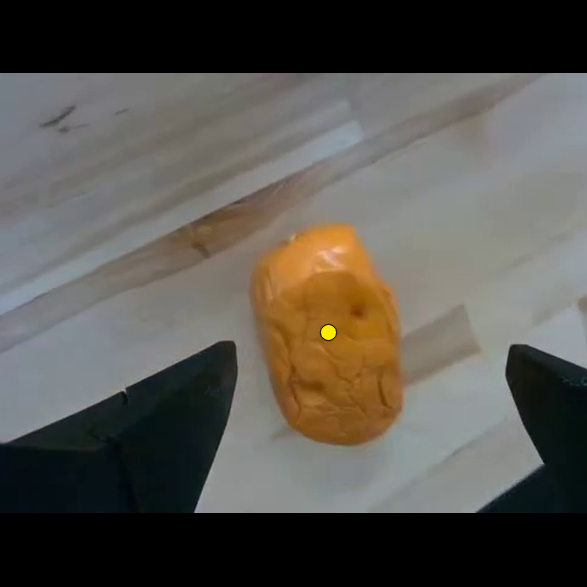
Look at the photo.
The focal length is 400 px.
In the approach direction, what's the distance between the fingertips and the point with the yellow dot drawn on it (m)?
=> 0.026m
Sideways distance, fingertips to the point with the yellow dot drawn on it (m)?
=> 0.012m left
